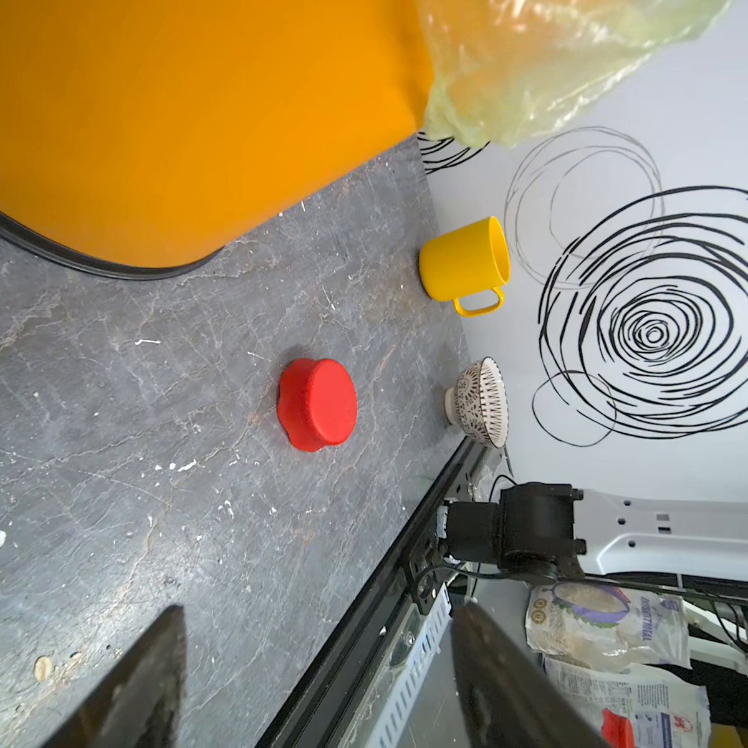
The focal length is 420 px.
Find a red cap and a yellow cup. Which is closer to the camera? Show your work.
Red cap: at (318, 393), depth ≈ 31.6 cm
Yellow cup: at (463, 258), depth ≈ 51.9 cm
Comparison: 31.6 < 51.9
Closer: red cap
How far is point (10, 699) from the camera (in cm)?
17.7
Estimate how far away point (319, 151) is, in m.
0.157
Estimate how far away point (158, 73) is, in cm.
12.4
